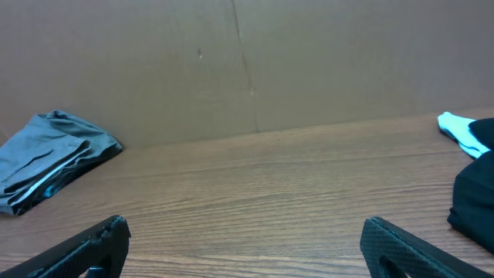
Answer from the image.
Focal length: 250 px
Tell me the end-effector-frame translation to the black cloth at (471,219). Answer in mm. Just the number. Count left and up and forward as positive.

(-247, -123, 140)

